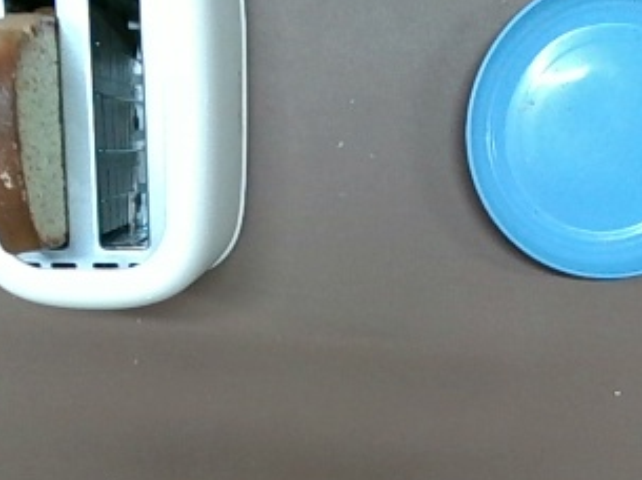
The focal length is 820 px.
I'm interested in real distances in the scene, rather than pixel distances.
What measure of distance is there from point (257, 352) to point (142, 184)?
6.64 inches

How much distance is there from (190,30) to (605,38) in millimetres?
289

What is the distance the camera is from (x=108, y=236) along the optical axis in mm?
435

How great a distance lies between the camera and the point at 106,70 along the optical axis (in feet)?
1.428

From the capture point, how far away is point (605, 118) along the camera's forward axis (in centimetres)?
55.8

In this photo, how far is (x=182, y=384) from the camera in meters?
0.589

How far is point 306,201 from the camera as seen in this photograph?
57.2 centimetres

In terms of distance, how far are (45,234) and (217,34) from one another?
0.141m

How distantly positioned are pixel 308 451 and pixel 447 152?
0.237 m

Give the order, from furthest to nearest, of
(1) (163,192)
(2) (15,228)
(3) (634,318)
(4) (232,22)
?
(3) (634,318) → (4) (232,22) → (1) (163,192) → (2) (15,228)

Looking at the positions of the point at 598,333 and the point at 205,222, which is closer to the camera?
the point at 205,222

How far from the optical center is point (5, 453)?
596mm

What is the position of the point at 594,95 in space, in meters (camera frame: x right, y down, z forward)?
(0.182, -0.095, 0.556)

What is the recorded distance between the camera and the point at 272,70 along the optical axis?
56.1 centimetres

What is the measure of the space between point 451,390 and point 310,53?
25.6 centimetres

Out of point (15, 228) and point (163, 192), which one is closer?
point (15, 228)

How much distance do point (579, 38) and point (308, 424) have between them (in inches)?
12.72

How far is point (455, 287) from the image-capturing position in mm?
578

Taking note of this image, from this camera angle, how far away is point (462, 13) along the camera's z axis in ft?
1.825

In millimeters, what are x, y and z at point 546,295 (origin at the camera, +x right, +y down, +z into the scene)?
(159, 40, 578)

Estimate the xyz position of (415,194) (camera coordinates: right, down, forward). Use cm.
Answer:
(6.5, -3.0, 57.0)

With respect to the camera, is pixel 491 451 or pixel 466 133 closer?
pixel 466 133

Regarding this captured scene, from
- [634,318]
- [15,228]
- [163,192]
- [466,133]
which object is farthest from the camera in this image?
[634,318]
